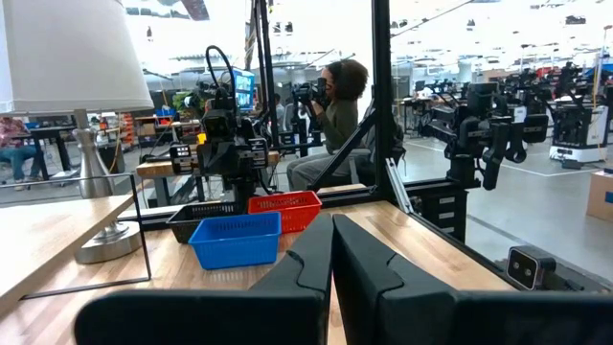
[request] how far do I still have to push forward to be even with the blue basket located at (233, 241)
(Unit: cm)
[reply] 35.6 cm
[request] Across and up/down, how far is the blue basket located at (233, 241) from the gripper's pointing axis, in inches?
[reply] left: 5.4 in and down: 8.9 in
